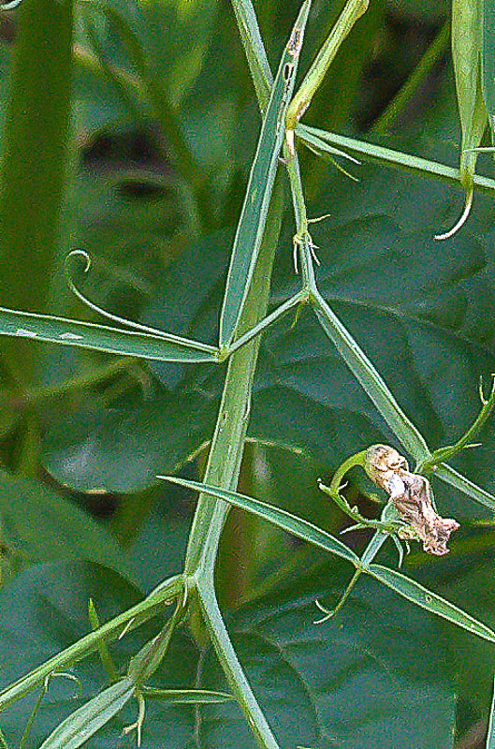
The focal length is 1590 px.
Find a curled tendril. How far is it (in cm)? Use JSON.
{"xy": [95, 306], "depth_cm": 22.1}
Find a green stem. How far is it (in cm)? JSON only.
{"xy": [233, 408], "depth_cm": 21.8}
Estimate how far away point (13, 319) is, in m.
0.202
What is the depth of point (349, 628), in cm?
28.8
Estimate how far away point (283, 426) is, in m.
0.289
